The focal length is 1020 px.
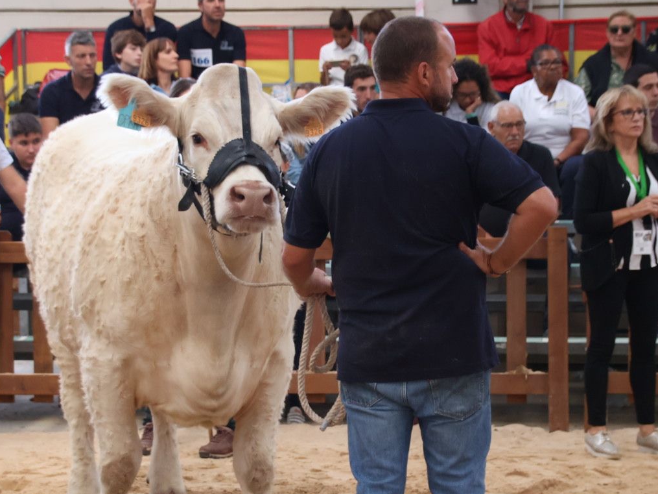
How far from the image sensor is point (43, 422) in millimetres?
7226

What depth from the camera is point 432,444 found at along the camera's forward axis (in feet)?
9.97

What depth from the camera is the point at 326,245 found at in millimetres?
6940

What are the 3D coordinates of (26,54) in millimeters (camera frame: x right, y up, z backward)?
(-3670, 2325, -12347)

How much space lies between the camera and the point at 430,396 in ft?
9.75

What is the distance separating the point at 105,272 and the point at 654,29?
8948 millimetres

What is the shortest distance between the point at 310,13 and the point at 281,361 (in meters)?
9.61

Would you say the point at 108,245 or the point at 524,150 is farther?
the point at 524,150

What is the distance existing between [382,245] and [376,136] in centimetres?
32

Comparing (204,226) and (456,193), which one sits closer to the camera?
(456,193)

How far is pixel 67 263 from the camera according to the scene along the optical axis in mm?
4569

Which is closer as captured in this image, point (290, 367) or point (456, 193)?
point (456, 193)

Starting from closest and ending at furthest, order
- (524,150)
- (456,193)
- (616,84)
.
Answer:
1. (456,193)
2. (524,150)
3. (616,84)

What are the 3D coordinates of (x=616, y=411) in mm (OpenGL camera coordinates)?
(2090, -1196, -7363)

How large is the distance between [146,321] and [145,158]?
31.6 inches

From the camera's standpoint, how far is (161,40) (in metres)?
7.44

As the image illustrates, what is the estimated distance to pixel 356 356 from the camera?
301 centimetres

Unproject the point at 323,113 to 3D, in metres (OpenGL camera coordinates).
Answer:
(-0.02, 0.53, -4.04)

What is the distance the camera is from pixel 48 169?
534 cm

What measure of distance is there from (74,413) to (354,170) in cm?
267

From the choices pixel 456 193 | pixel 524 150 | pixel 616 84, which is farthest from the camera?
pixel 616 84

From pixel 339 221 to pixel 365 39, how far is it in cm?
736

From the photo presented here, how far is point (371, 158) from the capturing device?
2.98m
